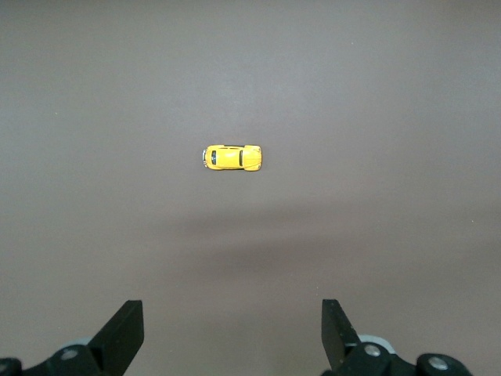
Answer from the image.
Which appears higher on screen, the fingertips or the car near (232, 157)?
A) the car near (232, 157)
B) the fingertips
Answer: A
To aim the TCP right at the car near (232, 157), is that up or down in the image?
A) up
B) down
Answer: A
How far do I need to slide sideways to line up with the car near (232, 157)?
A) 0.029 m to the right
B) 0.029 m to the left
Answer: B
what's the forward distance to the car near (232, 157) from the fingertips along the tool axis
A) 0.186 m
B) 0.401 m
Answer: B
